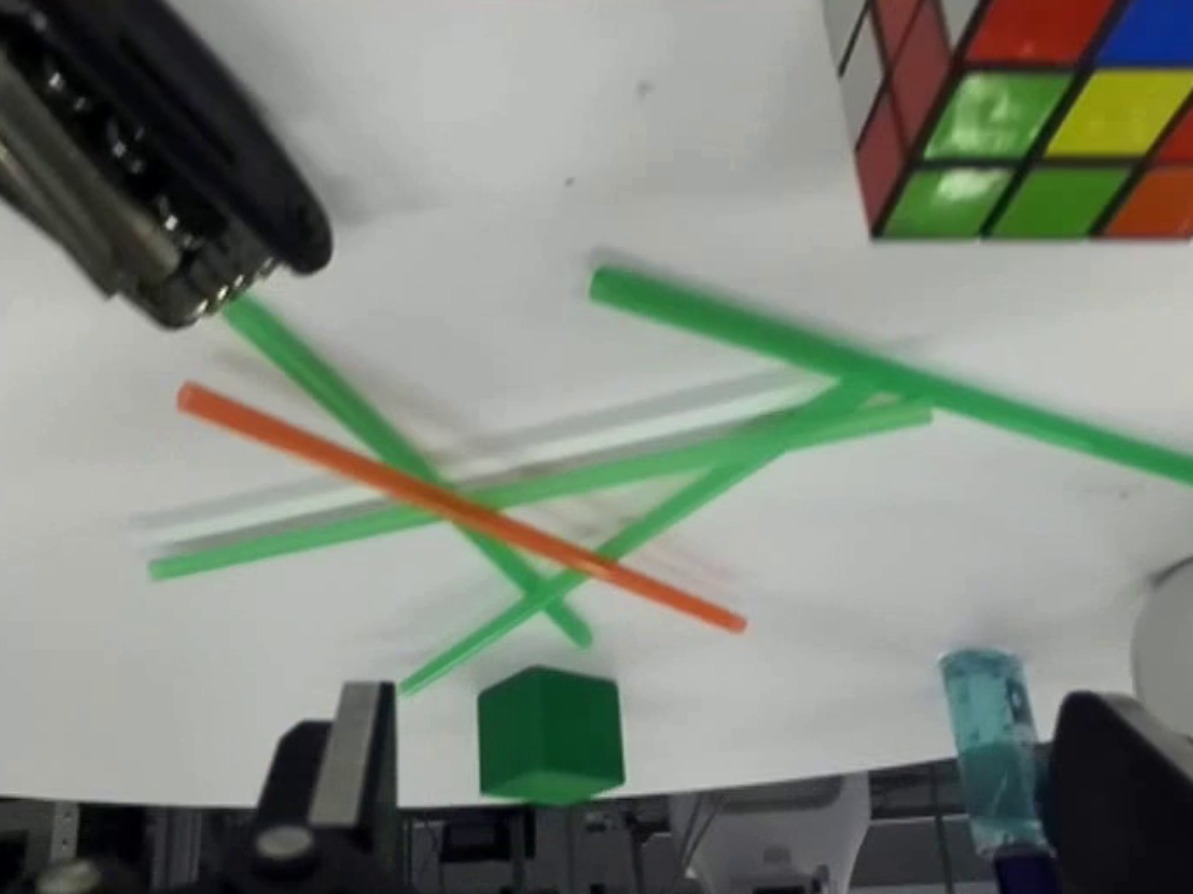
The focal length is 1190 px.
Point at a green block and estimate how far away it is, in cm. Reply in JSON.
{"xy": [549, 733], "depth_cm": 52.2}
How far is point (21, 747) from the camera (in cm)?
62.8
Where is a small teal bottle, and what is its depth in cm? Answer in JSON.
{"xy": [994, 747], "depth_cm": 51.3}
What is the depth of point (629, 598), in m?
0.461
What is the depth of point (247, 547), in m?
0.391
